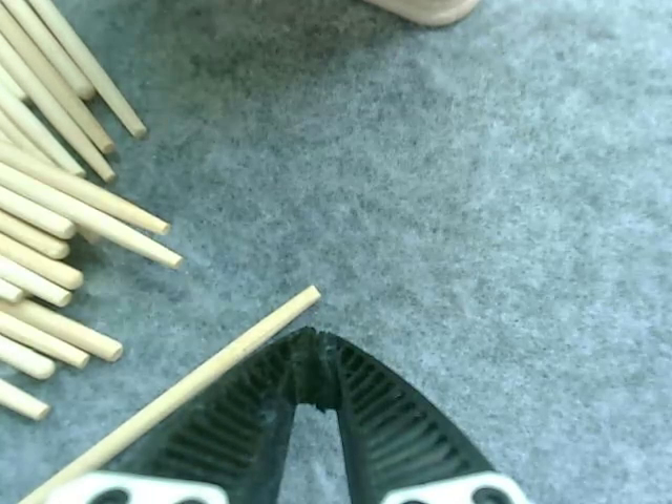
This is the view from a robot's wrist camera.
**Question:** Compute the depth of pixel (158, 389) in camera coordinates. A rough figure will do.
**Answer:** around 14 centimetres

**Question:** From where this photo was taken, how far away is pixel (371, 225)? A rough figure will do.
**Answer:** around 15 centimetres

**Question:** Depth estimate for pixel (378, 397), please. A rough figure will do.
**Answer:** around 10 centimetres

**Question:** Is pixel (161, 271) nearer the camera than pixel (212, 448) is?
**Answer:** no

